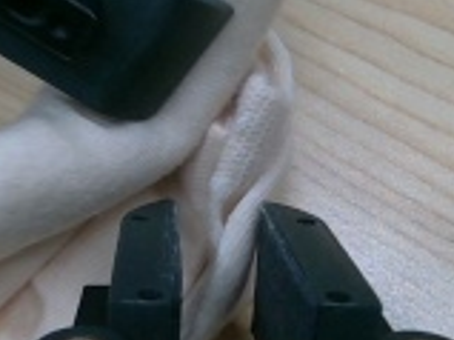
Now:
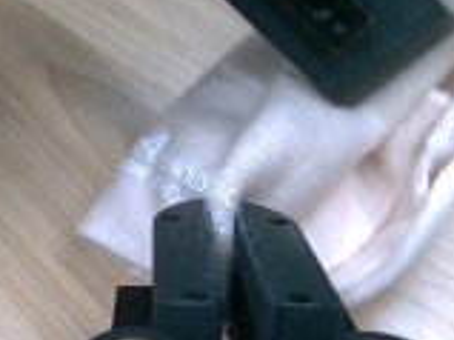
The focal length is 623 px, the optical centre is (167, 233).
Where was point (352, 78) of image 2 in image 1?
moved
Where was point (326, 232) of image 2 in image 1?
hidden
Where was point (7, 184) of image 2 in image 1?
out of view
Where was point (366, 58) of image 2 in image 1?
moved
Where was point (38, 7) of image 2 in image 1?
out of view
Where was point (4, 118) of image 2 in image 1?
out of view
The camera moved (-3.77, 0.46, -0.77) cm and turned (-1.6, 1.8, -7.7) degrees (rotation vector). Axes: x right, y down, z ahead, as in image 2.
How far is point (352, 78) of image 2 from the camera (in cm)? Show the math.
Same point in image 1: it moved, so can't triangulate
Estimated depth: about 10.7 cm
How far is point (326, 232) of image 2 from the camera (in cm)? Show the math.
Same point in image 1: hidden, so can't triangulate
Estimated depth: about 10.6 cm
